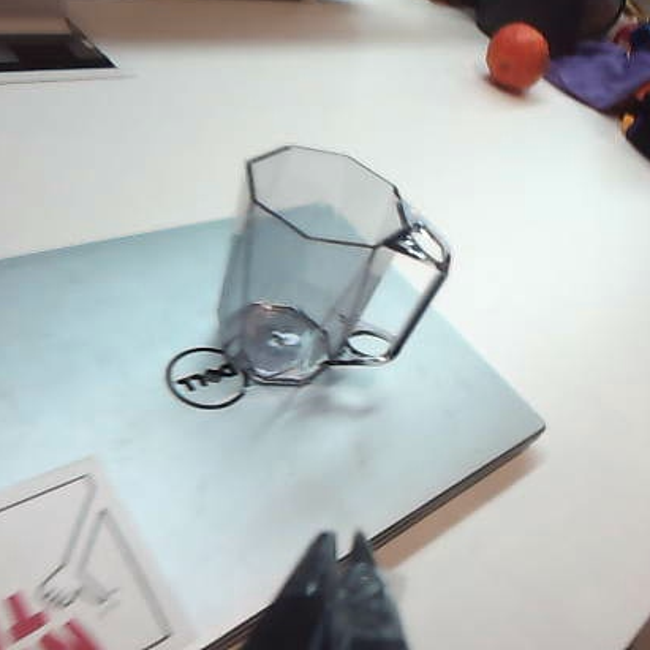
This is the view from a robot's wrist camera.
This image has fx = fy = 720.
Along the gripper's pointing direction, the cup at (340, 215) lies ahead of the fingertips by 276 millimeters.
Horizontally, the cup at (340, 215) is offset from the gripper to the left.
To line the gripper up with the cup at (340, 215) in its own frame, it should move 31 millimeters to the left and 76 millimeters down.
